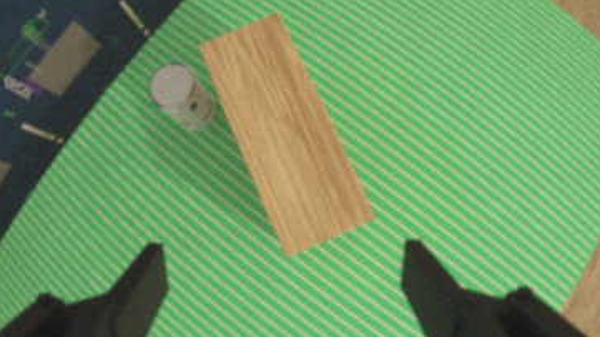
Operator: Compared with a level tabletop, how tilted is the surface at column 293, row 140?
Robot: 0°.
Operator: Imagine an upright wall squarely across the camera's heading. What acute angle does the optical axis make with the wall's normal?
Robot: 81°.
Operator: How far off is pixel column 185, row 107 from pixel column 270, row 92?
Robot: 5.9 inches.
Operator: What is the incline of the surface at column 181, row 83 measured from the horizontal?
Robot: 1°.
